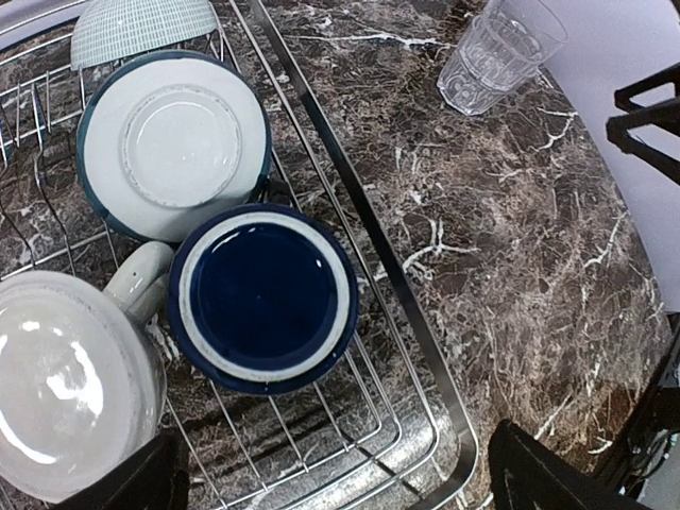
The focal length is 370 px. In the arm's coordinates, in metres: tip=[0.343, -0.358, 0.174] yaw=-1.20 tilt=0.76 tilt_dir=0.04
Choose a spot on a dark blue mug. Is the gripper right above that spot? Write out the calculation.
Dark blue mug: at (262, 292)
Going straight down, the gripper lands at: (271, 398)
Error right in the image ≈ -0.018 m
Error up in the image ≈ 0.053 m
Image right, in the arm's axes = (cos(yaw), sin(yaw)) = (cos(-1.20), sin(-1.20)) = (0.362, -0.932)
Image up, in the arm's axes = (-sin(yaw), cos(yaw)) = (0.932, 0.362)
Move = error right * image right + error up * image up = -0.018 * (0.362, -0.932) + 0.053 * (0.932, 0.362) = (0.043, 0.036) m
Goal = tip + move = (0.343, -0.358) + (0.043, 0.036) = (0.386, -0.322) m
Distance to move = sqrt(0.043^2 + 0.036^2) = 0.056 m
Lined up (within 0.02 m)? 0.056 >= 0.02, so no
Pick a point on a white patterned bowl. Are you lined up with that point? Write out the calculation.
White patterned bowl: at (117, 29)
Going straight down, the gripper lands at: (271, 398)
Error right in the image ≈ -0.119 m
Error up in the image ≈ 0.201 m
Image right, in the arm's axes = (cos(yaw), sin(yaw)) = (cos(-1.20), sin(-1.20)) = (0.362, -0.932)
Image up, in the arm's axes = (-sin(yaw), cos(yaw)) = (0.932, 0.362)
Move = error right * image right + error up * image up = -0.119 * (0.362, -0.932) + 0.201 * (0.932, 0.362) = (0.144, 0.184) m
Goal = tip + move = (0.343, -0.358) + (0.144, 0.184) = (0.487, -0.174) m
Distance to move = sqrt(0.144^2 + 0.184^2) = 0.234 m
Lined up (within 0.02 m)? 0.234 >= 0.02, so no
